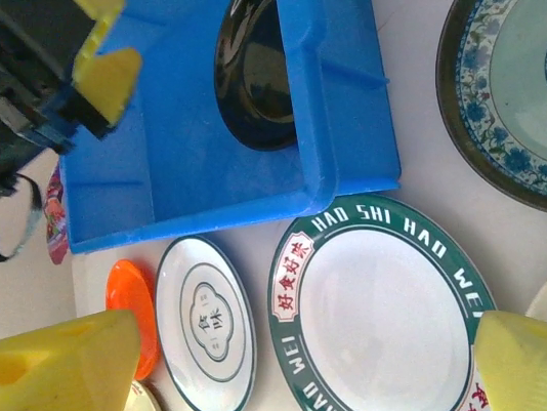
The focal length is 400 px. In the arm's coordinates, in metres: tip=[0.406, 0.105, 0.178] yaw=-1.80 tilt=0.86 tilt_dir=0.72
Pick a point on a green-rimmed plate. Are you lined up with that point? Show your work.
Green-rimmed plate: at (378, 301)
Spot straight below the gripper: (516, 248)
Gap right in the image ≈ -0.083 m
Gap up in the image ≈ -0.045 m
Image right, in the arm's axes = (cos(yaw), sin(yaw)) = (cos(-1.80), sin(-1.80)) = (-0.227, -0.974)
Image up, in the arm's axes = (-sin(yaw), cos(yaw)) = (0.974, -0.227)
Move = gap right · image right + gap up · image up = -0.083 · (-0.227, -0.974) + (-0.045) · (0.974, -0.227) = (-0.025, 0.091) m
New position = tip + move = (0.406, 0.105) + (-0.025, 0.091) = (0.381, 0.196) m
Length of the move = √((-0.025)² + 0.091²) = 0.094 m
Lined up (within 0.02 m)? 0.094 ≥ 0.02, so no
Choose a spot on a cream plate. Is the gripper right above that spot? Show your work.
Cream plate: at (205, 324)
Spot straight below the gripper: (516, 248)
Gap right in the image ≈ -0.289 m
Gap up in the image ≈ -0.112 m
Image right, in the arm's axes = (cos(yaw), sin(yaw)) = (cos(-1.80), sin(-1.80)) = (-0.227, -0.974)
Image up, in the arm's axes = (-sin(yaw), cos(yaw)) = (0.974, -0.227)
Move = gap right · image right + gap up · image up = -0.289 · (-0.227, -0.974) + (-0.112) · (0.974, -0.227) = (-0.043, 0.307) m
New position = tip + move = (0.406, 0.105) + (-0.043, 0.307) = (0.363, 0.412) m
Length of the move = √((-0.043)² + 0.307²) = 0.310 m
Lined up (within 0.02 m)? 0.310 ≥ 0.02, so no
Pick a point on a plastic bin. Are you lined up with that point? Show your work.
Plastic bin: at (171, 175)
Spot straight below the gripper: (516, 248)
Gap right in the image ≈ -0.351 m
Gap up in the image ≈ 0.040 m
Image right, in the arm's axes = (cos(yaw), sin(yaw)) = (cos(-1.80), sin(-1.80)) = (-0.227, -0.974)
Image up, in the arm's axes = (-sin(yaw), cos(yaw)) = (0.974, -0.227)
Move = gap right · image right + gap up · image up = -0.351 · (-0.227, -0.974) + 0.040 · (0.974, -0.227) = (0.119, 0.333) m
New position = tip + move = (0.406, 0.105) + (0.119, 0.333) = (0.525, 0.438) m
Length of the move = √(0.119² + 0.333²) = 0.354 m
Lined up (within 0.02 m)? 0.354 ≥ 0.02, so no
